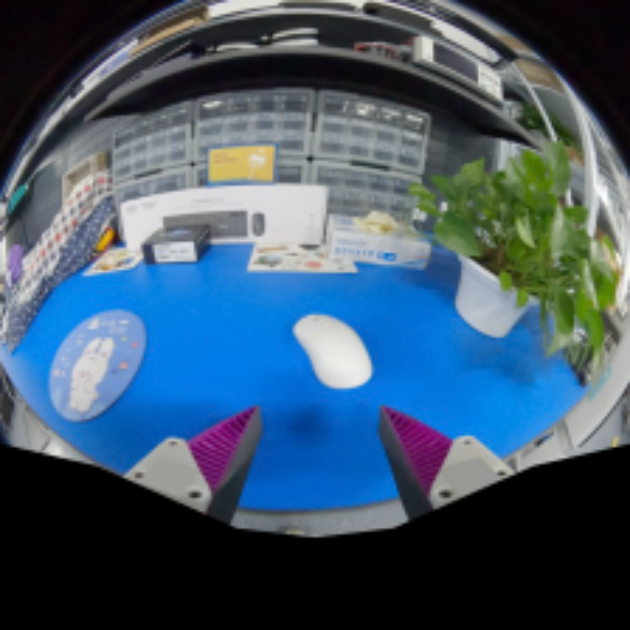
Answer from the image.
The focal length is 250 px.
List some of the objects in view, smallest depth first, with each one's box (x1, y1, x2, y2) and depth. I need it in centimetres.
1. white computer mouse: [292, 315, 374, 388]; 26.0 cm
2. clear plastic drawer cabinet: [194, 90, 315, 163]; 41.3 cm
3. yellow card: [208, 143, 278, 186]; 42.3 cm
4. small black box: [143, 225, 211, 264]; 42.6 cm
5. clear plastic drawer cabinet: [312, 90, 430, 174]; 42.9 cm
6. white blue tissue box: [326, 214, 430, 270]; 46.9 cm
7. clear plastic drawer cabinet: [112, 166, 191, 208]; 47.0 cm
8. sticker sheet: [248, 245, 357, 273]; 48.4 cm
9. clear plastic drawer cabinet: [194, 158, 309, 188]; 49.9 cm
10. clear plastic drawer cabinet: [312, 160, 419, 222]; 54.0 cm

